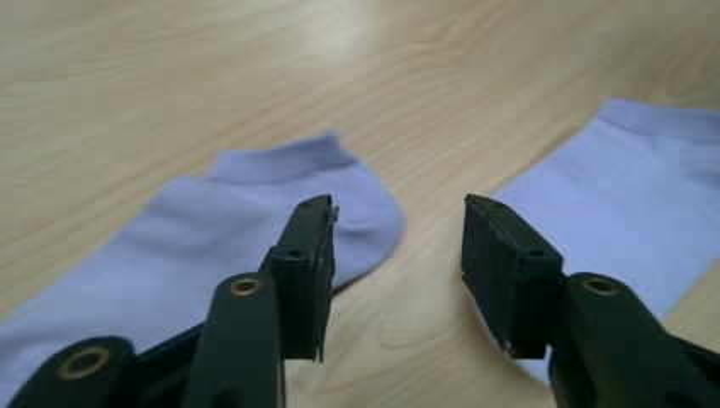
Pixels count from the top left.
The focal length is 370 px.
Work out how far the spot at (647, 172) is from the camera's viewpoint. 18.7 centimetres
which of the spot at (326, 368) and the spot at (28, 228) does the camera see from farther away the spot at (28, 228)
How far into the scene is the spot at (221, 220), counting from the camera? 15.8 centimetres
